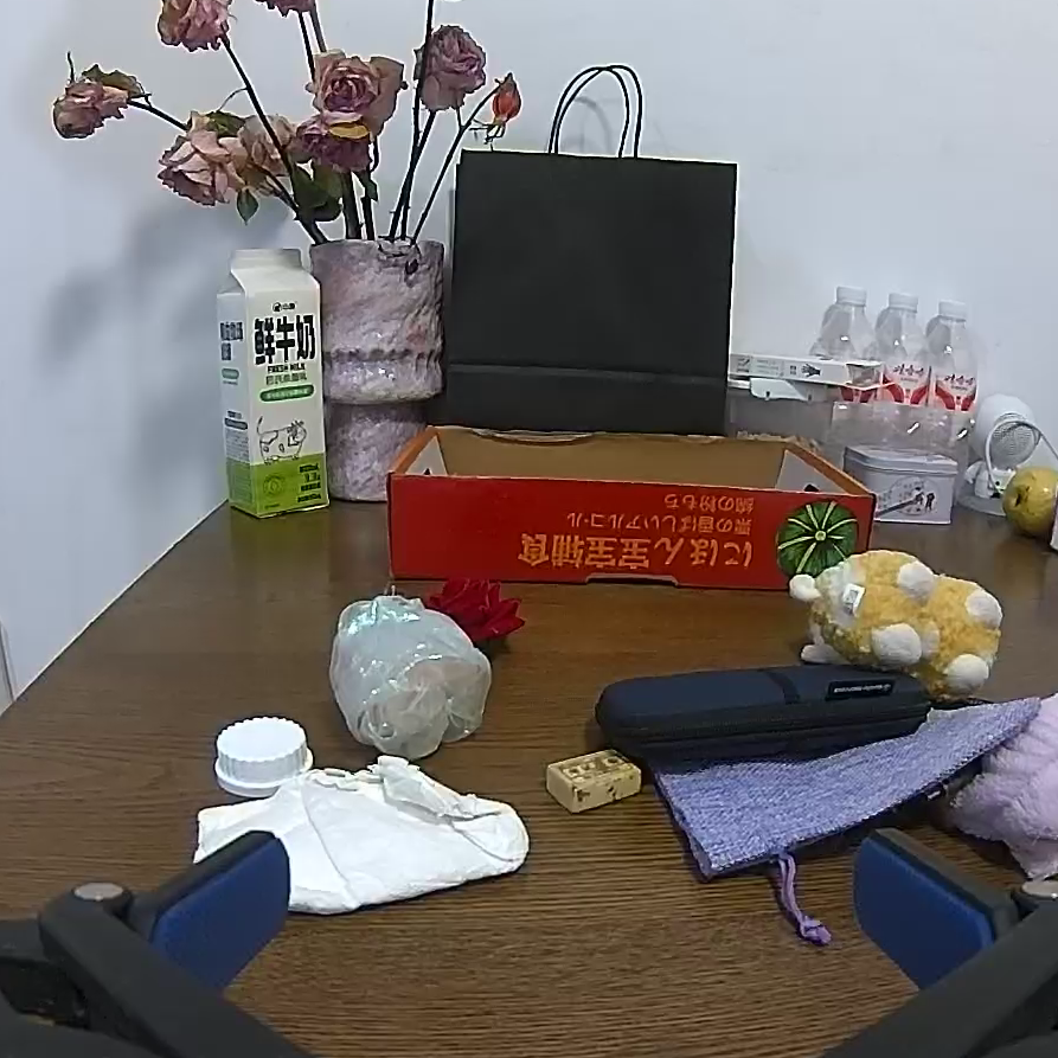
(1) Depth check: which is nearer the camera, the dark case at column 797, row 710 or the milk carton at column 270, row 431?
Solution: the dark case
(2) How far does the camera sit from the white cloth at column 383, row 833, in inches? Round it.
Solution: ~12 in
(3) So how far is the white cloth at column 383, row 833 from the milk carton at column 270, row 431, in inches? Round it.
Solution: ~21 in
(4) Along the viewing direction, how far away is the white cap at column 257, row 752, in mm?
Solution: ~333 mm
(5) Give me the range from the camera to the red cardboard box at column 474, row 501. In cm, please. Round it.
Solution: ~57 cm
